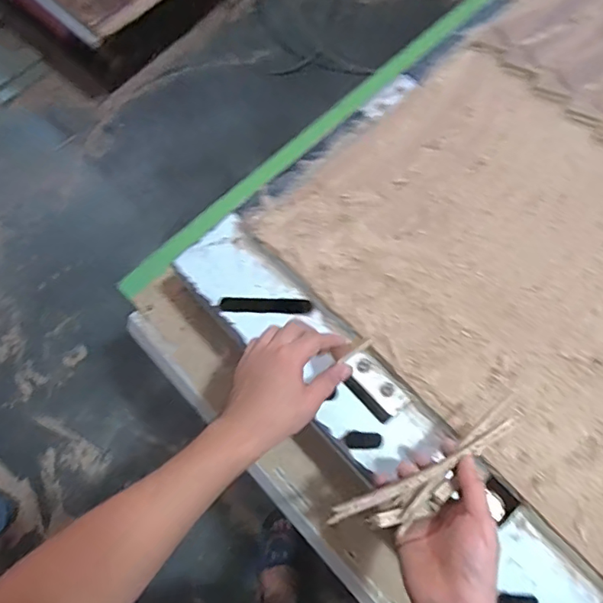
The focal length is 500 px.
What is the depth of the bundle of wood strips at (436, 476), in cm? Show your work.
Edge pixels: (330, 518), (506, 405)
Physical size ≈ 21.2 cm
Size in the image = √((506 - 330)² + (518 - 405)²) = 209 px
Distance = focal length · physical size / size in the image = 500 · 21.2 / 209 = 50.7 cm
